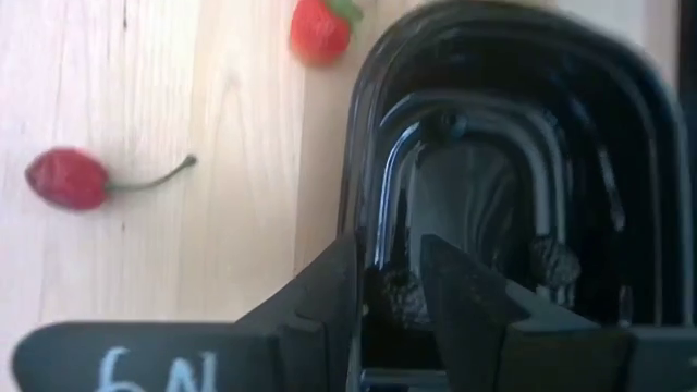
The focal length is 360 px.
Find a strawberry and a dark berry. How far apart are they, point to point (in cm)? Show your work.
Strawberry: at (318, 27), depth ≈ 14.8 cm
Dark berry: at (392, 299), depth ≈ 14.7 cm
Offset across the image ≈ 11.8 cm
Depth offset = 14.8 − 14.7 = 0.1 cm
Distance = √(offset across the image² + depth offset²) = √(11.8² + 0.1²) = 11.8 cm
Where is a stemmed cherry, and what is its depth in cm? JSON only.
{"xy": [65, 176], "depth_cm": 11.9}
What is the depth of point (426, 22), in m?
0.12
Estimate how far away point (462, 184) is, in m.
0.18
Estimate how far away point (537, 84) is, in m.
0.17
